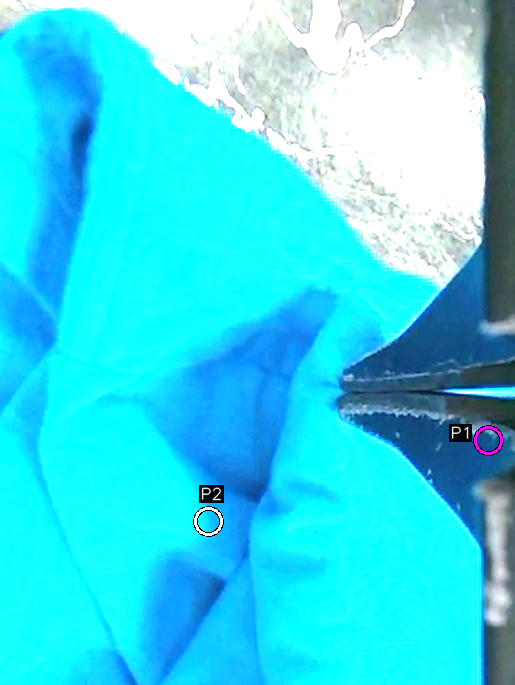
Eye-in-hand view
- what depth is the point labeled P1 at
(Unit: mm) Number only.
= 76
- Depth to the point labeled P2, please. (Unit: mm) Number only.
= 170
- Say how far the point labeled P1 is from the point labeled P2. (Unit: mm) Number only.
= 106
